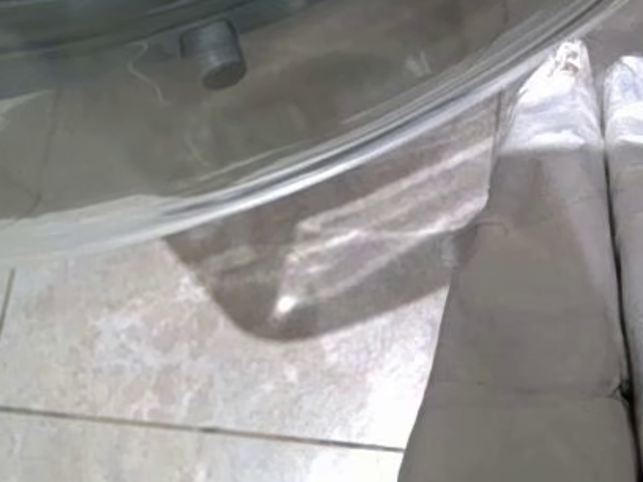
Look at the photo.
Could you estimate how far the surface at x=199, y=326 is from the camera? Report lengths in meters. Estimated at 0.770 m.
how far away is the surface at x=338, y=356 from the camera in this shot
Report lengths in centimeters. About 75.0 cm from the camera.
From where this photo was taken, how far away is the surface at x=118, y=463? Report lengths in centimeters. It's about 75.5 cm away.
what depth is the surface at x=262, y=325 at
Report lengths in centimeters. About 76.3 cm.
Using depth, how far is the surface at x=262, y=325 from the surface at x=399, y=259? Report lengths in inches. Roughly 4.3 in in a straight line.
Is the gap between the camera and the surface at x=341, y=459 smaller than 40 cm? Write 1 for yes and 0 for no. 0
